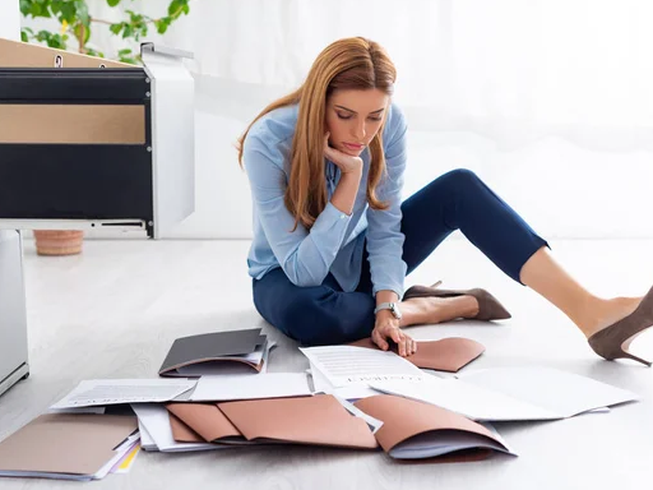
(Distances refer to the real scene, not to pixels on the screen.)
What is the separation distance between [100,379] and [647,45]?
118 inches

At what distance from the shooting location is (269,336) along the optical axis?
2.26m

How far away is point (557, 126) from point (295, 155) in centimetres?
224

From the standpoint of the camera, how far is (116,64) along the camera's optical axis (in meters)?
1.76

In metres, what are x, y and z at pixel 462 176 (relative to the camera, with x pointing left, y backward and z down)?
(-0.34, -2.19, -0.17)

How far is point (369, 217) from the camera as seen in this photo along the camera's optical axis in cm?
221

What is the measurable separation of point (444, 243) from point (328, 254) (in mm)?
1891

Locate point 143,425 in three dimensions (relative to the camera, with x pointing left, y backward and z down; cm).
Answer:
(32, -153, 32)

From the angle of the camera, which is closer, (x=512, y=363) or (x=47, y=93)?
(x=47, y=93)

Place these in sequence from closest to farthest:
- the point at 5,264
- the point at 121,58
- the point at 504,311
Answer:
the point at 5,264 < the point at 504,311 < the point at 121,58

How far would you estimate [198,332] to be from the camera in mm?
2304

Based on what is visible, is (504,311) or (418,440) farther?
(504,311)

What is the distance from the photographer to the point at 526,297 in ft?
8.92

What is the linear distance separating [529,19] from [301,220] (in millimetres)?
2213

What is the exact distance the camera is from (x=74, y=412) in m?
1.61

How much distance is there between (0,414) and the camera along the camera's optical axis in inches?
66.0

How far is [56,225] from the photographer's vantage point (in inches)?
59.2

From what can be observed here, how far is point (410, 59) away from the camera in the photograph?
12.5 ft

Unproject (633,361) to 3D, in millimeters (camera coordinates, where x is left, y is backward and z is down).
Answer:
(-722, -2058, 275)

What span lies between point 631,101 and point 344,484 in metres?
3.03

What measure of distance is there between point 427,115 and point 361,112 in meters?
2.08

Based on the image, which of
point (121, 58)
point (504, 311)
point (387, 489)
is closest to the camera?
point (387, 489)

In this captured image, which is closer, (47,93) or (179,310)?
(47,93)
